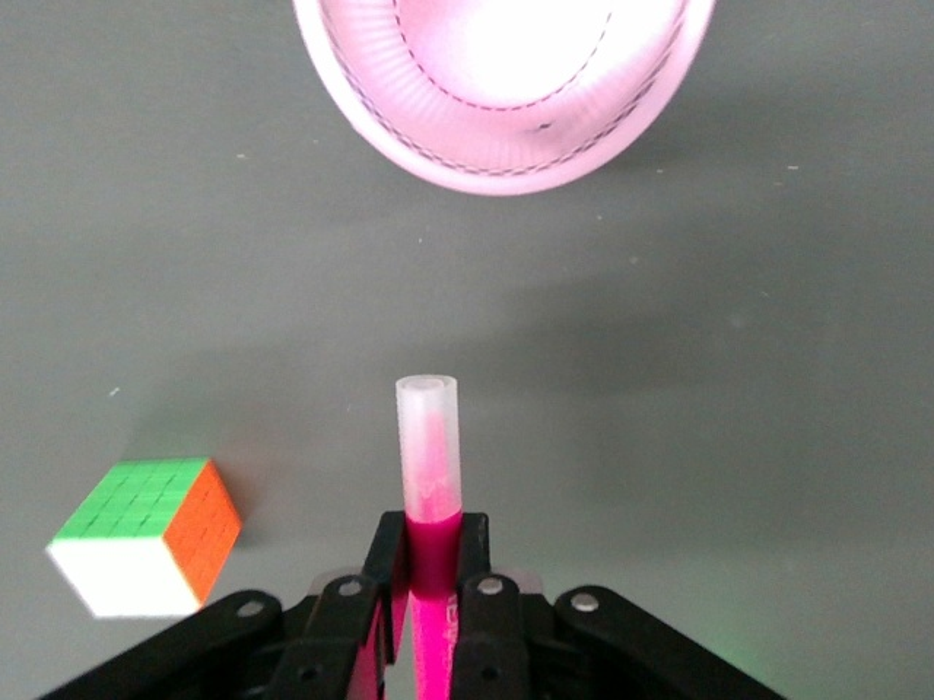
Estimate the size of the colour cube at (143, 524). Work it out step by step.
True size ≈ 8.5 cm
Edge pixels: (143, 461), (143, 616)
Apparent size = 616 − 461 = 155 px
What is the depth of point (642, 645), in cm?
9.7
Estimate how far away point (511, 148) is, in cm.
16.8
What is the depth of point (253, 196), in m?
0.24
